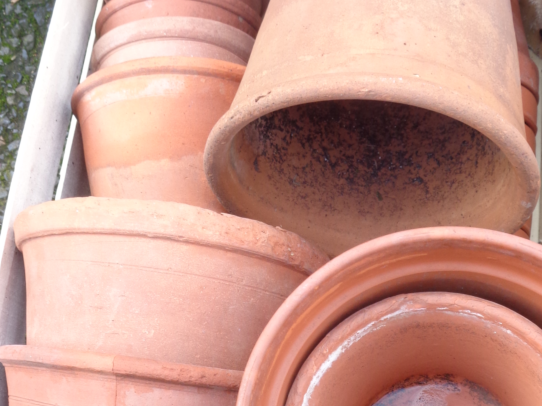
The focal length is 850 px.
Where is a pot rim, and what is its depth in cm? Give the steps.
Pixel: (369, 93)
Edge pixels: (213, 129), (525, 135)
Size in the image = √((525 − 213)² + (135 − 129)²) = 312 px
True size ≈ 16.0 cm
Depth = focal length × true size / size in the image = 850 × 16.0 / 312 = 43.6 cm
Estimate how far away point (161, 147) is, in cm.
54.5
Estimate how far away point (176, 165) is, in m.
0.546
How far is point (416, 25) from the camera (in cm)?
44.5
